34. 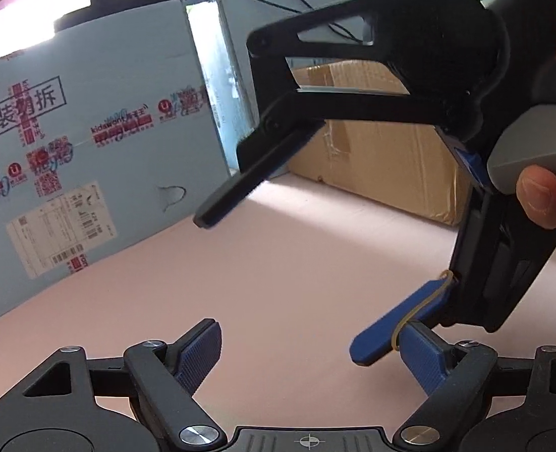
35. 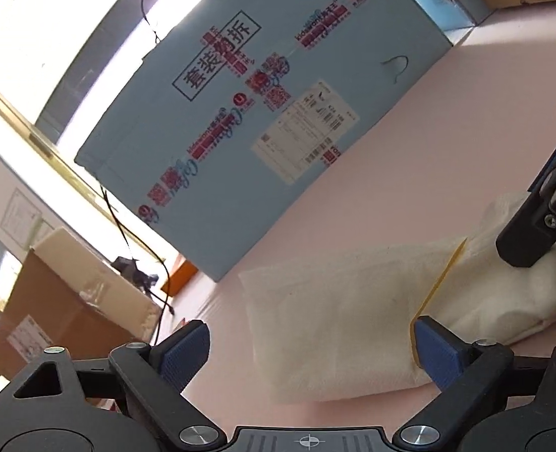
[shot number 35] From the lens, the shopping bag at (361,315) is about fifteen centimetres away.
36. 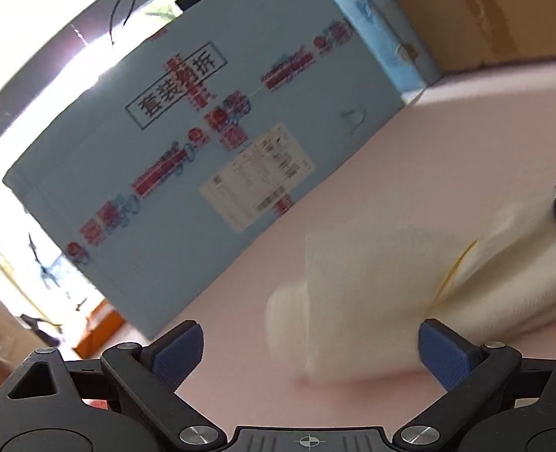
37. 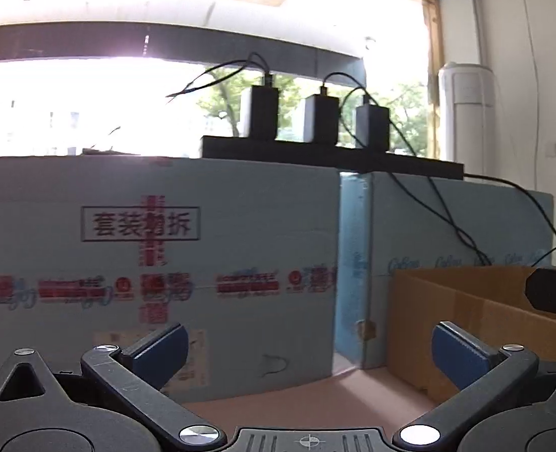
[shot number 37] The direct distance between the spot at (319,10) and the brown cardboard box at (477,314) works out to three hundred fifteen centimetres.
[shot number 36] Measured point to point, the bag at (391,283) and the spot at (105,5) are three hundred sixty-nine centimetres apart.
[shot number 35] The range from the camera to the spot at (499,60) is twenty-nine centimetres.
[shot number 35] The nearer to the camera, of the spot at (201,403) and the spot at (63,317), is the spot at (201,403).
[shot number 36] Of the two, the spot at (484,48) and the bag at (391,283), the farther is the spot at (484,48).
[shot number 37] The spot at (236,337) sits forty-two centimetres from the camera.
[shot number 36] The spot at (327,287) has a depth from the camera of sixteen centimetres.
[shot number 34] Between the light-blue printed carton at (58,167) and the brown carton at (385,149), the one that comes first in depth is the brown carton.
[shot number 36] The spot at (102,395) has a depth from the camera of nine centimetres.
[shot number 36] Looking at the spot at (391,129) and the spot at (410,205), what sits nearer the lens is the spot at (410,205).
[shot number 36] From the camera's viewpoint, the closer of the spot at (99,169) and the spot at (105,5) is the spot at (99,169).
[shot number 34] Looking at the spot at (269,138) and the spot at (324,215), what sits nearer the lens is the spot at (269,138).
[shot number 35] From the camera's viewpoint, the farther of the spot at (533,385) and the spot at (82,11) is the spot at (82,11).
